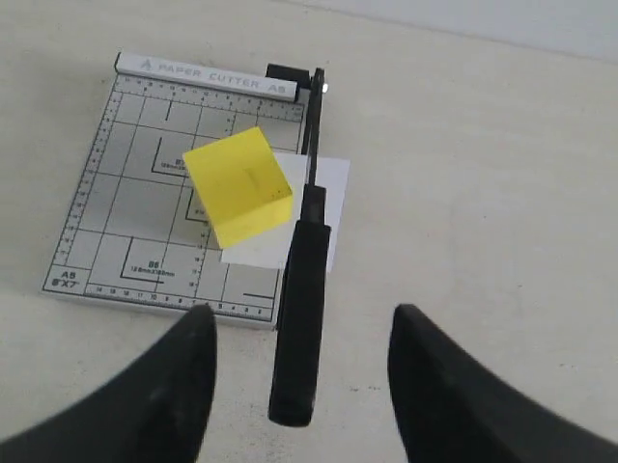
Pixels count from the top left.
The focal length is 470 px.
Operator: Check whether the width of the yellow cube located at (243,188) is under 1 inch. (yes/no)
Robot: No.
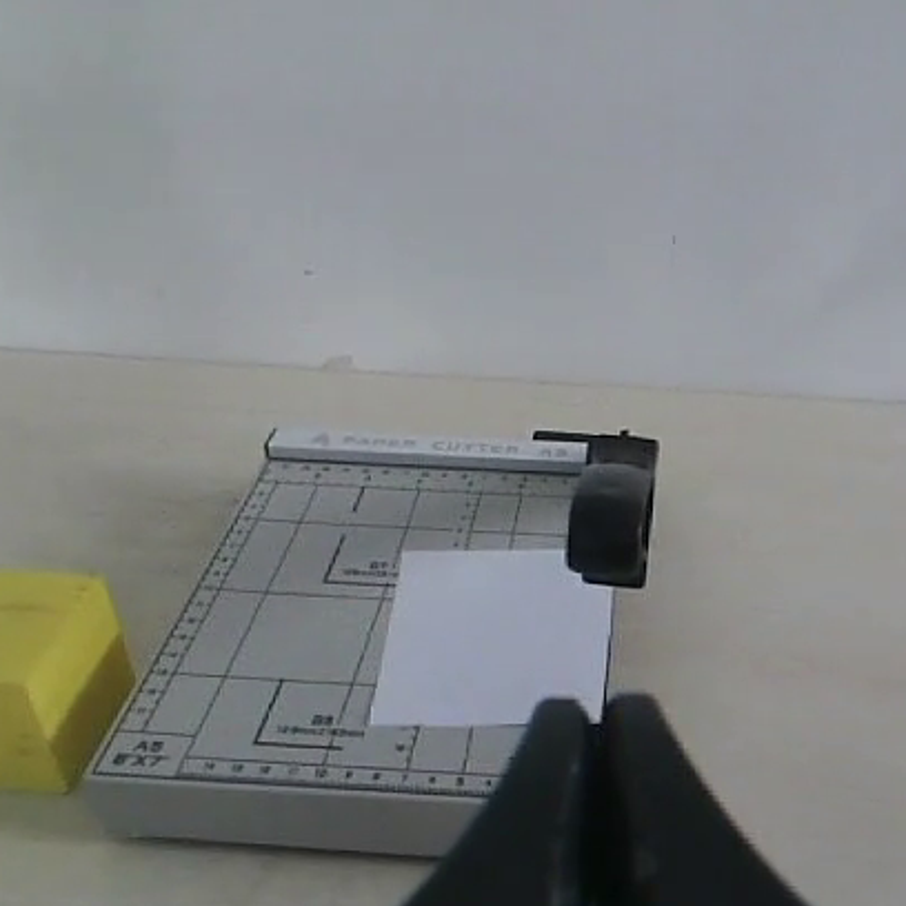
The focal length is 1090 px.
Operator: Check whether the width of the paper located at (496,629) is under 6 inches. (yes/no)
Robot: Yes.
